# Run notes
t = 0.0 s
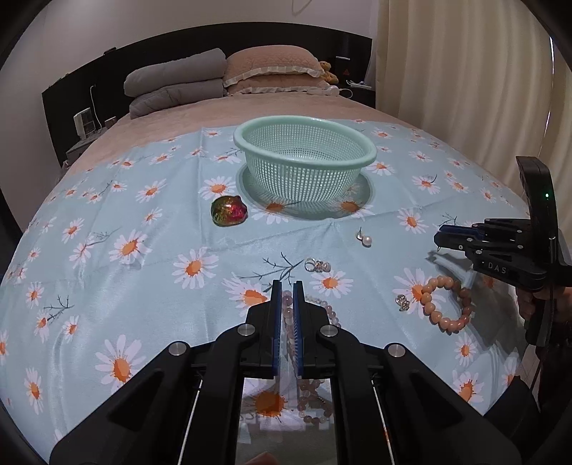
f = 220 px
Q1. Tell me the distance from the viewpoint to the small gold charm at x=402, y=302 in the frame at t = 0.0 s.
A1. 19.0 centimetres

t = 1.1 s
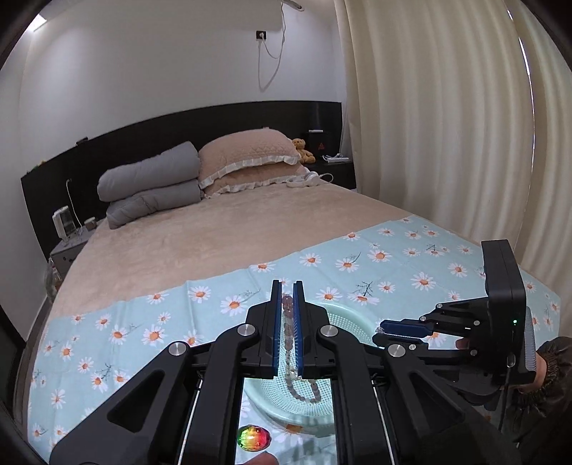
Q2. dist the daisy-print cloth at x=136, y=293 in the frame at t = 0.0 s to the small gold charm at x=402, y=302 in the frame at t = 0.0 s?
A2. 27.0 centimetres

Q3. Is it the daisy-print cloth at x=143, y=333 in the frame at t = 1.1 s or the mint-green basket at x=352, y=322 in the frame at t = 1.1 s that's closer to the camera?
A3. the mint-green basket

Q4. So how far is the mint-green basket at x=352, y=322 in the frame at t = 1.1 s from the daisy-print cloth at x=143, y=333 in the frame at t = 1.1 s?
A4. 42.4 centimetres

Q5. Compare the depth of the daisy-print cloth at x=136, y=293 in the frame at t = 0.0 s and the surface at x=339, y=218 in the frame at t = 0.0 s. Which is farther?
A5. the surface at x=339, y=218 in the frame at t = 0.0 s

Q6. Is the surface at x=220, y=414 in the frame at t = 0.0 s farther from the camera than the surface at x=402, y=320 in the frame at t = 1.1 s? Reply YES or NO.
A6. NO

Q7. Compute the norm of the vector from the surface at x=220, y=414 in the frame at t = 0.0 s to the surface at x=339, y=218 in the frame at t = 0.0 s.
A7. 26.2 centimetres

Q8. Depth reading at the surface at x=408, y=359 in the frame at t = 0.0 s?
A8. 5.2 centimetres

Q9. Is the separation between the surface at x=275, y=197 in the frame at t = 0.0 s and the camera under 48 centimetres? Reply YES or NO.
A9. YES

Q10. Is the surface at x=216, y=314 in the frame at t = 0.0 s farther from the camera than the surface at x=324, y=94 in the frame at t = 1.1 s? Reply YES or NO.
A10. NO

